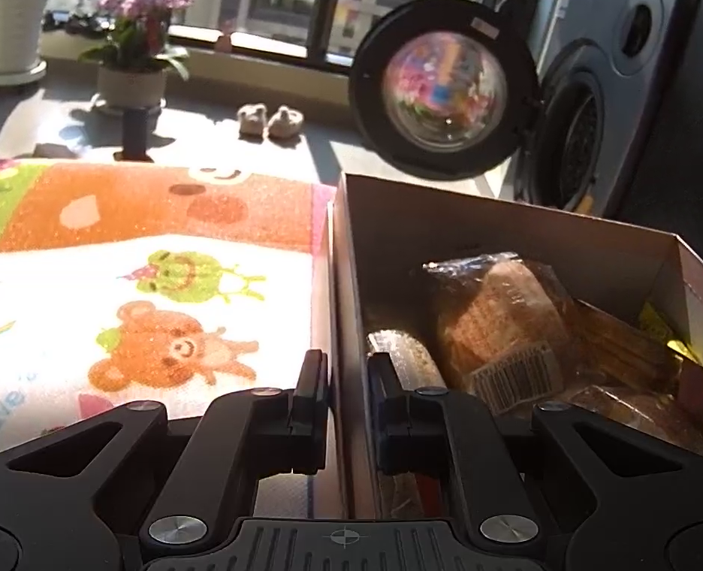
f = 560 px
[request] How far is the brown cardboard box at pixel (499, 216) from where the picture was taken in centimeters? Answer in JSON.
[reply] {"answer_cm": 26.2}
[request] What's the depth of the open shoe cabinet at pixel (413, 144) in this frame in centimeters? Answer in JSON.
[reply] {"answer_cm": null}
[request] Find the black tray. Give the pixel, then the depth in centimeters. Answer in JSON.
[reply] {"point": null, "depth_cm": null}
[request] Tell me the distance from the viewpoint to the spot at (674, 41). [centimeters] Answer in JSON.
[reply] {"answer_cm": 79.1}
